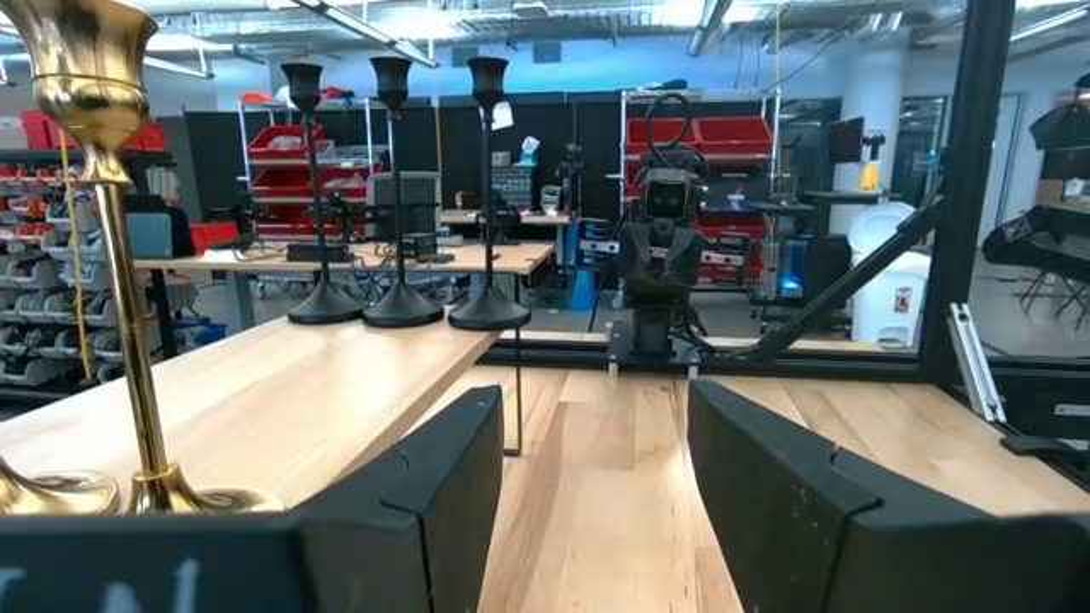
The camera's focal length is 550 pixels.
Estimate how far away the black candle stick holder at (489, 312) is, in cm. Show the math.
Physical size ≈ 20.0 cm
Opposite edges: (490, 58), (490, 329)
Size in the image = 329 - 58 = 271 px
Distance = focal length × physical size / size in the image = 550 × 20.0 / 271 = 40.6 cm
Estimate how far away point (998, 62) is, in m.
0.610
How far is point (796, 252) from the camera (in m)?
3.686
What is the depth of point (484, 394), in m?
0.098
